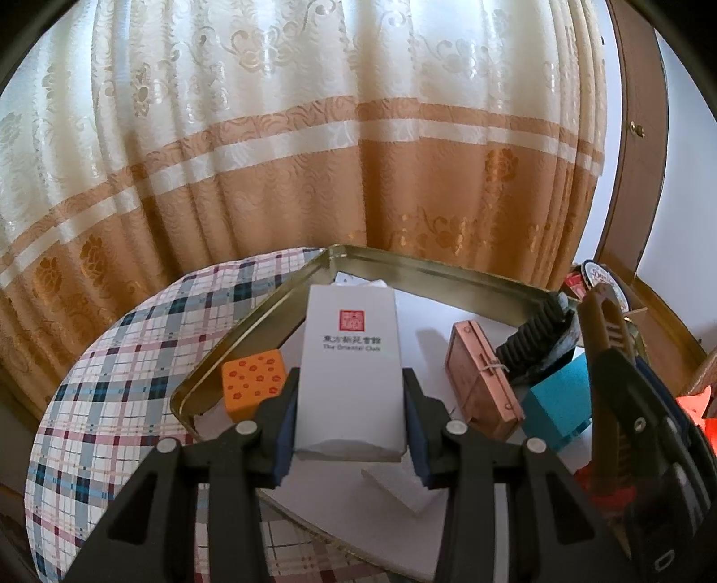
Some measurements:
The real width of the white box at (349, 414) is roughly 3.9 cm.
Between the copper-pink box at (489, 403) and the gold tray at (504, 300), the lens is nearest to the copper-pink box.
Taking depth into account, the bright blue plastic brick at (556, 407) and the white box at (349, 414) are 11.9 cm apart.
